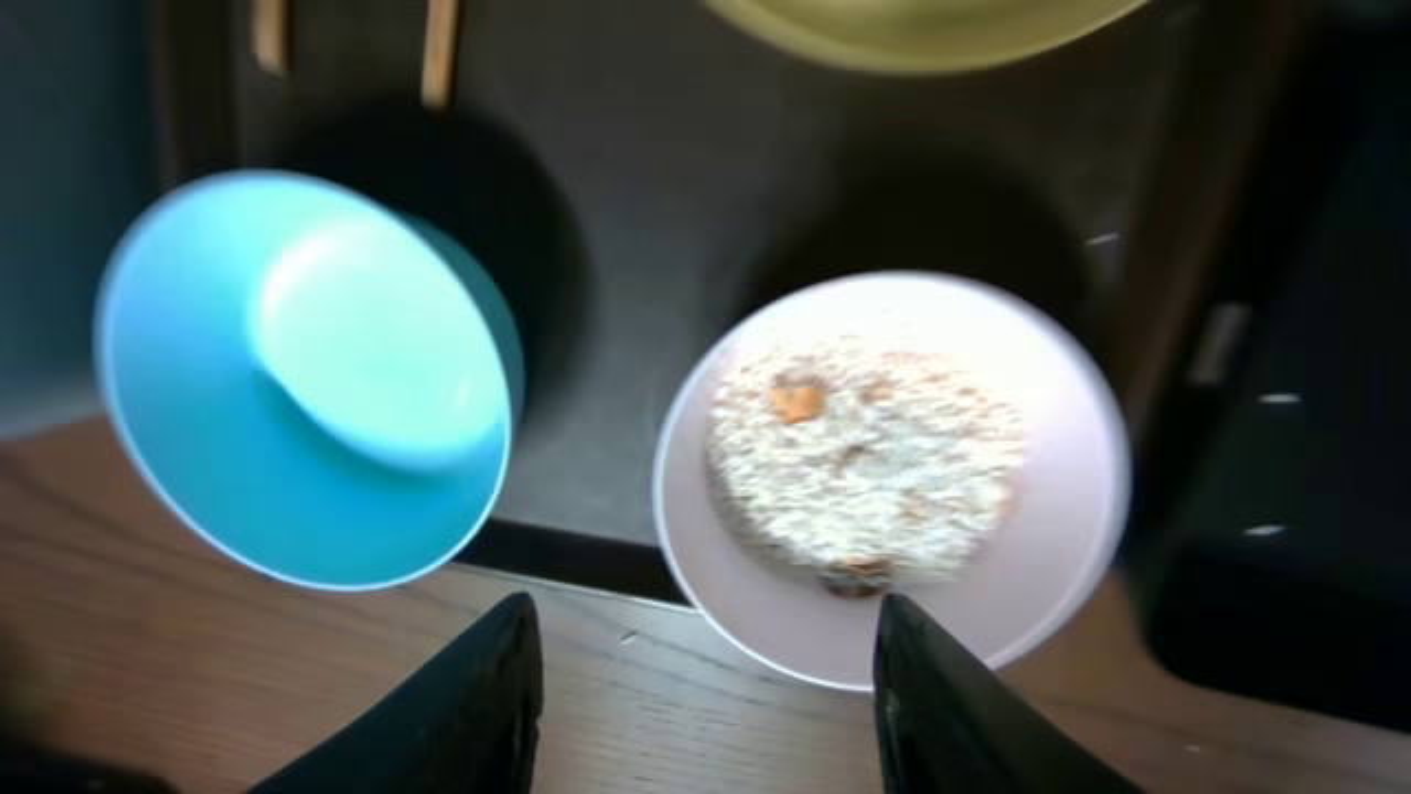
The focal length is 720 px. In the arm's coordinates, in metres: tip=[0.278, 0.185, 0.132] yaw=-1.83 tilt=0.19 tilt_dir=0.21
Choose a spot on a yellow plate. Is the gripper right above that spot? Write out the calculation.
Yellow plate: pixel (905, 36)
Spot straight below the gripper: (736, 402)
Gap right in the image ≈ 0.042 m
Gap up in the image ≈ 0.102 m
Image right, in the arm's axes = (cos(yaw), sin(yaw)) = (cos(-1.83), sin(-1.83)) = (-0.256, -0.967)
Image up, in the arm's axes = (-sin(yaw), cos(yaw)) = (0.967, -0.256)
Move = gap right × image right + gap up × image up = 0.042 × (-0.256, -0.967) + 0.102 × (0.967, -0.256) = (0.088, -0.067) m
Goal = tip + move = (0.278, 0.185) + (0.088, -0.067) = (0.366, 0.118) m
Length of the move = √(0.088² + (-0.067)²) = 0.111 m
Lined up (within 0.02 m)? 0.111 ≥ 0.02, so no
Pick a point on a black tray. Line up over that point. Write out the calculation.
Black tray: pixel (669, 173)
Spot straight below the gripper: (736, 402)
Gap right in the image ≈ -0.022 m
Gap up in the image ≈ 0.067 m
Image right, in the arm's axes = (cos(yaw), sin(yaw)) = (cos(-1.83), sin(-1.83)) = (-0.256, -0.967)
Image up, in the arm's axes = (-sin(yaw), cos(yaw)) = (0.967, -0.256)
Move = gap right × image right + gap up × image up = -0.022 × (-0.256, -0.967) + 0.067 × (0.967, -0.256) = (0.070, 0.004) m
Goal = tip + move = (0.278, 0.185) + (0.070, 0.004) = (0.348, 0.189) m
Length of the move = √(0.070² + 0.004²) = 0.070 m
Lined up to begin with (within 0.02 m)? 0.070 ≥ 0.02, so no
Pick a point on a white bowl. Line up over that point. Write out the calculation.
White bowl: pixel (805, 629)
Spot straight below the gripper: (736, 402)
Gap right in the image ≈ 0.023 m
Gap up in the image ≈ -0.068 m
Image right, in the arm's axes = (cos(yaw), sin(yaw)) = (cos(-1.83), sin(-1.83)) = (-0.256, -0.967)
Image up, in the arm's axes = (-sin(yaw), cos(yaw)) = (0.967, -0.256)
Move = gap right × image right + gap up × image up = 0.023 × (-0.256, -0.967) + (-0.068) × (0.967, -0.256) = (-0.072, -0.005) m
Goal = tip + move = (0.278, 0.185) + (-0.072, -0.005) = (0.206, 0.180) m
Length of the move = √((-0.072)² + (-0.005)²) = 0.072 m
Lined up to begin with (within 0.02 m)? 0.072 ≥ 0.02, so no
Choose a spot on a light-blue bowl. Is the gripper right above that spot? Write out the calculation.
Light-blue bowl: pixel (340, 510)
Spot straight below the gripper: (736, 402)
Gap right in the image ≈ -0.130 m
Gap up in the image ≈ -0.041 m
Image right, in the arm's axes = (cos(yaw), sin(yaw)) = (cos(-1.83), sin(-1.83)) = (-0.256, -0.967)
Image up, in the arm's axes = (-sin(yaw), cos(yaw)) = (0.967, -0.256)
Move = gap right × image right + gap up × image up = -0.130 × (-0.256, -0.967) + (-0.041) × (0.967, -0.256) = (-0.006, 0.136) m
Goal = tip + move = (0.278, 0.185) + (-0.006, 0.136) = (0.272, 0.321) m
Length of the move = √((-0.006)² + 0.136²) = 0.136 m
Lined up (within 0.02 m)? 0.136 ≥ 0.02, so no
